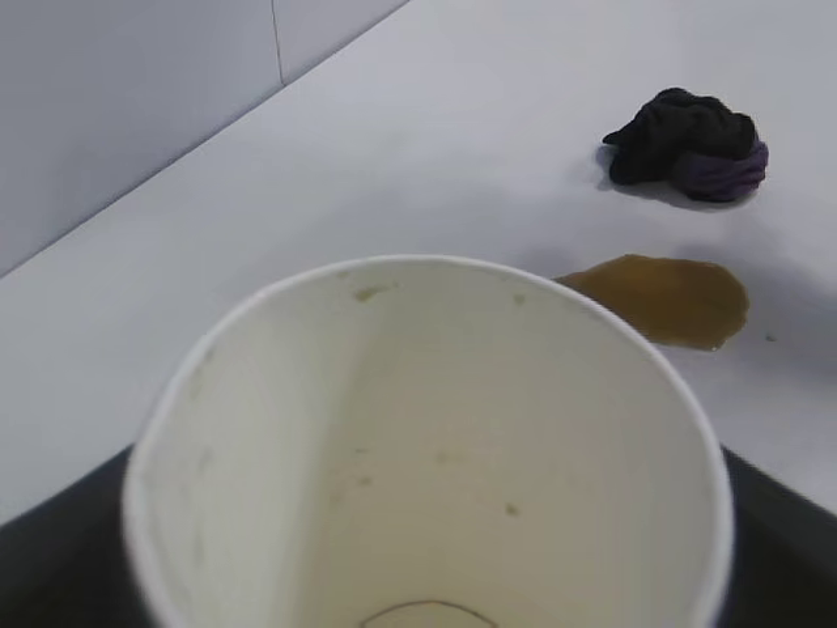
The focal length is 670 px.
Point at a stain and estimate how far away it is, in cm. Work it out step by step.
Location: (689, 304)
Endpoints: (567, 285), (745, 312)
Size in the image = sqrt((745 - 567)^2 + (312 - 285)^2) = 180 px
True size ≈ 8.4 cm
Distance from the camera = focal length * true size / size in the image = 670 * 8.4 / 180 = 31.3 cm
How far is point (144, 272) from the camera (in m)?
0.35
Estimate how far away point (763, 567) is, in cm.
8.6
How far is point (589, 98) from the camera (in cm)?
44.8
